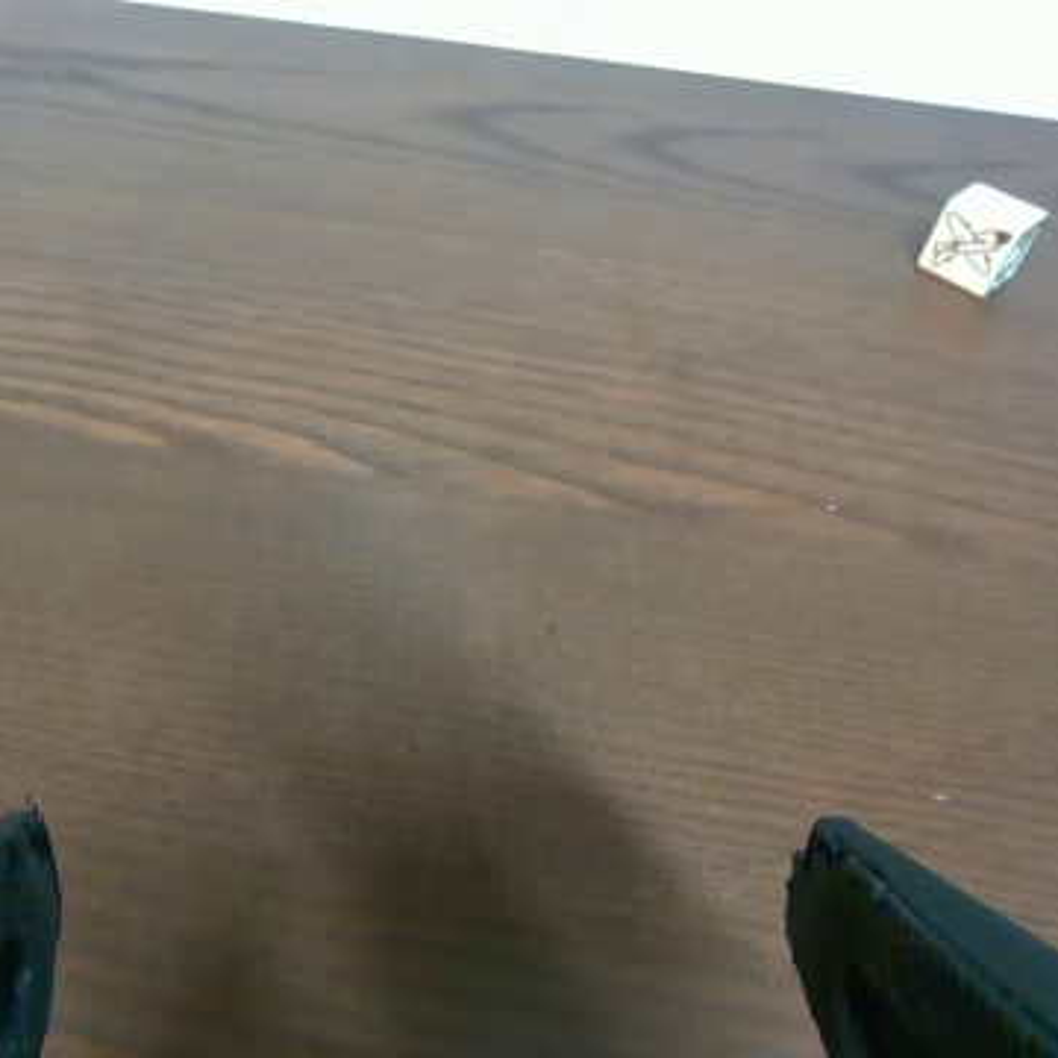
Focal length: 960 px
Edge to edge, the squared-up cube located at (985, 230) spans 3.5 cm.
